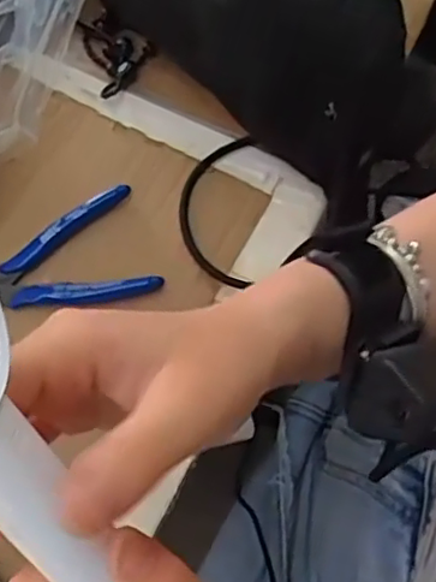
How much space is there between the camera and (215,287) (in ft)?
1.331

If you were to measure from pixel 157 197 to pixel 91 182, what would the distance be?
0.149 feet

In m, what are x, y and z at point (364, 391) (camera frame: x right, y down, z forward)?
(0.056, 0.039, 0.274)

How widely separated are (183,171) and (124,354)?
237 millimetres

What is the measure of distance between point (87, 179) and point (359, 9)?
0.619 ft

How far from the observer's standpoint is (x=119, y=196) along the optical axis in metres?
0.422

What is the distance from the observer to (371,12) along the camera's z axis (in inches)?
16.20

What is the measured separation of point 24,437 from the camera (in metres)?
0.185

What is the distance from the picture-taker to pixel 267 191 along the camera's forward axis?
430 mm

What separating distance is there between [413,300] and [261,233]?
0.133 metres

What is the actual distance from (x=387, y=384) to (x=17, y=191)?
26.8 cm

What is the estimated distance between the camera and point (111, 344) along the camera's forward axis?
0.706 ft

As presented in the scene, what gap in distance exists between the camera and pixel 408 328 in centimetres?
29.8

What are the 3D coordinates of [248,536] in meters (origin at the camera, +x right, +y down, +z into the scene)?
(0.020, 0.173, 0.493)

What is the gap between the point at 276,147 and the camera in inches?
16.83

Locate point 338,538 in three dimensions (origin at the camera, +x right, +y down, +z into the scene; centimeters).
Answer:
(7.7, 16.1, 46.1)

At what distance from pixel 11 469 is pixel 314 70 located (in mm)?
300

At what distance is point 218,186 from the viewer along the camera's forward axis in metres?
0.430
